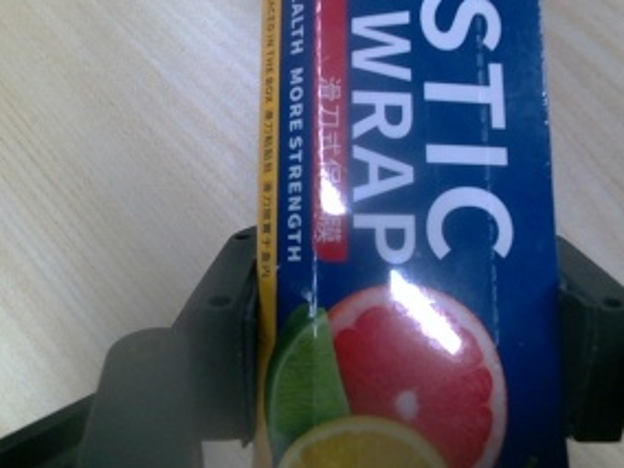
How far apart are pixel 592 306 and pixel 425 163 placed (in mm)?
31

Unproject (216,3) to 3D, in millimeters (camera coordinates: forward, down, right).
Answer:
(141, -67, -28)

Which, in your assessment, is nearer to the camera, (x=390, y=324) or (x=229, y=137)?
(x=390, y=324)

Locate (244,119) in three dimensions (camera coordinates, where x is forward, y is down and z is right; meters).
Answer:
(0.136, -0.032, -0.019)

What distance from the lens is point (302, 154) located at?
6.9cm

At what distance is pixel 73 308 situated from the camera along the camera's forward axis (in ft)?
0.440

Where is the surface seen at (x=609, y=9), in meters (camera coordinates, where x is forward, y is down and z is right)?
(0.130, -0.065, 0.086)

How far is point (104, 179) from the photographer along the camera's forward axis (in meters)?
0.137

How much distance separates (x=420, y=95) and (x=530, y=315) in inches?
1.41

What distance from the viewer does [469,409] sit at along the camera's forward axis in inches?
2.51

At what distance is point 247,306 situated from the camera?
72 mm

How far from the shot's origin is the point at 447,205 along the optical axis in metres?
0.067

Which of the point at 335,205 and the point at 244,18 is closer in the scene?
the point at 335,205

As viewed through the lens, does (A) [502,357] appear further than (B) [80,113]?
No

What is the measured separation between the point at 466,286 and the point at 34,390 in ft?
0.398

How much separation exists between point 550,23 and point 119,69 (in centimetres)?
12.4

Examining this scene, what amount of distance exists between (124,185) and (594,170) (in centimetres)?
13.0

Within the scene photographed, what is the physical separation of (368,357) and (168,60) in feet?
0.367

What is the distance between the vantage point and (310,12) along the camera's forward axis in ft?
0.233

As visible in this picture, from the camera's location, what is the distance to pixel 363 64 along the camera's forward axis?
0.069 m

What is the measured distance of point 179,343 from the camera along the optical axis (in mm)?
68
